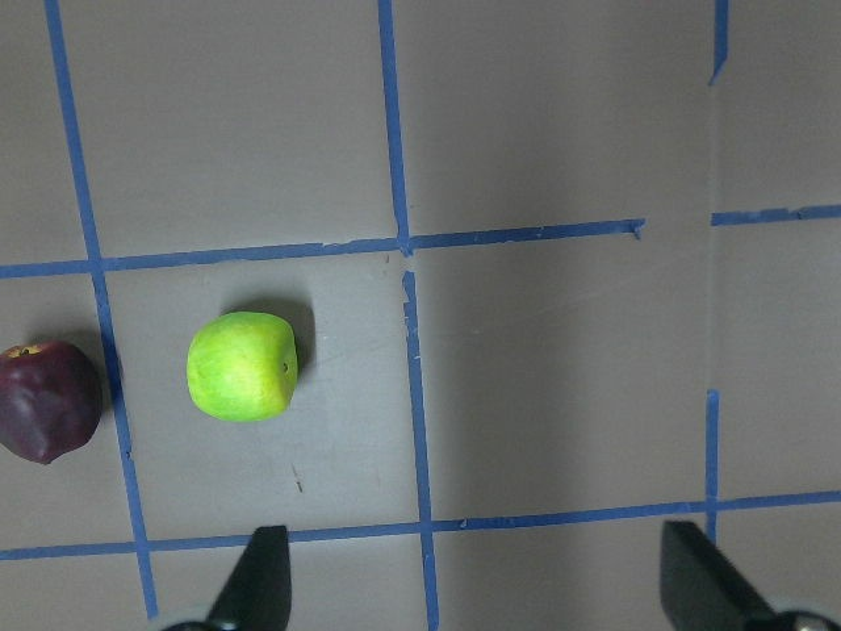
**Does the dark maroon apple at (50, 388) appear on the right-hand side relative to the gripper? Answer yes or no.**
No

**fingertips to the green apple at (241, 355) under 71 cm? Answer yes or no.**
Yes

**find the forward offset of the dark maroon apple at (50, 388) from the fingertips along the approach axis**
267 mm

